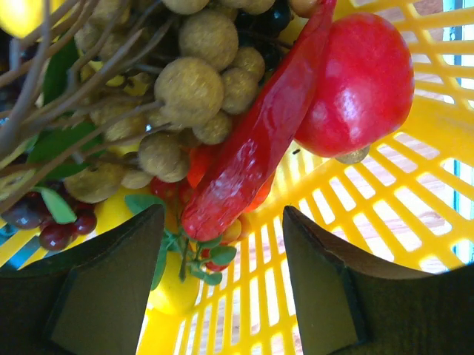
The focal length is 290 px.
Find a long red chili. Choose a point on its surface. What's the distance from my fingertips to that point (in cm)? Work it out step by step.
Where the fingertips would meet: at (222, 213), depth ≈ 14.9 cm
Long red chili: at (252, 151), depth ≈ 14.5 cm
Ahead = object depth - fingertip depth = 14.5 - 14.9 = -0.4 cm
Right of the fingertips ≈ 1.5 cm
Down from the fingertips ≈ -3.1 cm
Distance = sqrt(ahead^2 + right^2 + down^2) = sqrt((-0.4)^2 + 1.5^2 + (-3.1)^2) = 3.5 cm
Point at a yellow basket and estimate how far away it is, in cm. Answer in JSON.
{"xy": [401, 203], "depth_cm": 16.6}
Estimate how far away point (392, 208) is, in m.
0.168
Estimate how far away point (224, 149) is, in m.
0.154
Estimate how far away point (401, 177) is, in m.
0.179
